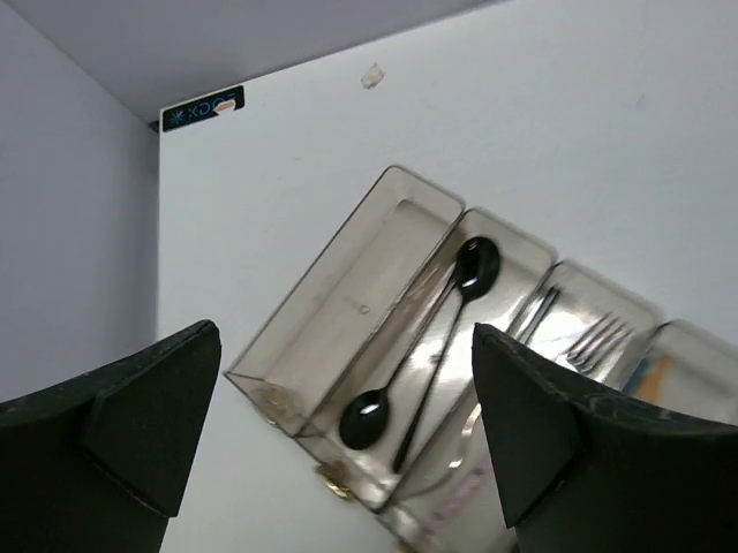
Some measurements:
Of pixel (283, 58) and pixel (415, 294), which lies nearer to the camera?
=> pixel (415, 294)
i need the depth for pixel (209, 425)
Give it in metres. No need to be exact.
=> 0.42
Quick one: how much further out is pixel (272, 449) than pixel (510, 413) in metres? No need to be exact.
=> 0.29
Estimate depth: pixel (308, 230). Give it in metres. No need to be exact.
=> 0.46
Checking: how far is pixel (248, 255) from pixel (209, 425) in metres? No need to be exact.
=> 0.17
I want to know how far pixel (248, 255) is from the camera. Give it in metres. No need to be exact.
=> 0.46
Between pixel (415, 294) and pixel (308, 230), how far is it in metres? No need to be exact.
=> 0.13
